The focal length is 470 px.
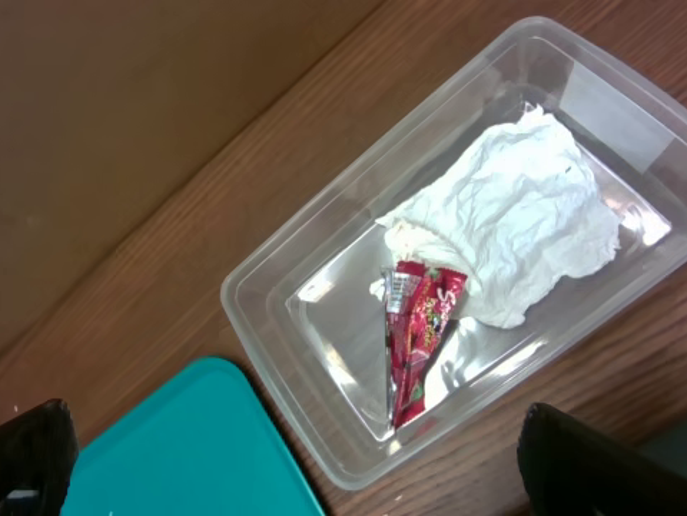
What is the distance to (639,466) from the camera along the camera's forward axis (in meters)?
0.07

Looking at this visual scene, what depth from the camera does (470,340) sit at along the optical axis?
407 mm

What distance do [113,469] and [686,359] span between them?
540 mm

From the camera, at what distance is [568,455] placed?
0.08m

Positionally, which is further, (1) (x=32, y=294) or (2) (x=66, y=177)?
(1) (x=32, y=294)

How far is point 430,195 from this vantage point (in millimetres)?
429

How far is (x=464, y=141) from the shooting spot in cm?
43.1

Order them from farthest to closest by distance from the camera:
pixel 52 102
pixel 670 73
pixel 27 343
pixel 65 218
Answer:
pixel 27 343, pixel 65 218, pixel 670 73, pixel 52 102

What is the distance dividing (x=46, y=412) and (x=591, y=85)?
1.240 feet

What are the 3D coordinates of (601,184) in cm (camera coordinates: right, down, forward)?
(20.6, -5.9, 39.4)

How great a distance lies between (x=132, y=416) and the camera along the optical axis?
48.3 cm

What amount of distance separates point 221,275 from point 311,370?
145mm

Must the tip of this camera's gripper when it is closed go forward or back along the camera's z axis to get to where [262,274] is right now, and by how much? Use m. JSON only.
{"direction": "forward", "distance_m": 0.306}

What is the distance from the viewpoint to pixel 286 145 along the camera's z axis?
503 millimetres

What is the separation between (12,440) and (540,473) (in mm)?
94

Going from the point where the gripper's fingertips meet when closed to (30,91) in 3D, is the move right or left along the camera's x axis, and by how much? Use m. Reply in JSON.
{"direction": "left", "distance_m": 0.239}

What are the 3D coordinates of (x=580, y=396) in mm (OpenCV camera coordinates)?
(182, 107, 379)

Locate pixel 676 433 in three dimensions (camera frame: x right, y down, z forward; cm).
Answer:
(23.5, 12.5, 35.4)

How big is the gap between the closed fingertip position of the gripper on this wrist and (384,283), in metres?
0.31

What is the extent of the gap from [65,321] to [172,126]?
29.4 cm

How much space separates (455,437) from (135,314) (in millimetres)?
368

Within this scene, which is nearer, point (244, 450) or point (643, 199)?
point (643, 199)

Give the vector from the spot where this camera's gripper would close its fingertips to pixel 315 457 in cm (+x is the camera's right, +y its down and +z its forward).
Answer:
(-1.0, 10.5, 22.9)

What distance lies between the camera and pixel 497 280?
1.265 feet

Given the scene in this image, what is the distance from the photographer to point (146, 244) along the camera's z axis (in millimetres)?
536

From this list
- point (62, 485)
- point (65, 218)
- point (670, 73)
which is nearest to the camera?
point (62, 485)

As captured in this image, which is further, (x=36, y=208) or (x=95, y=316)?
(x=95, y=316)
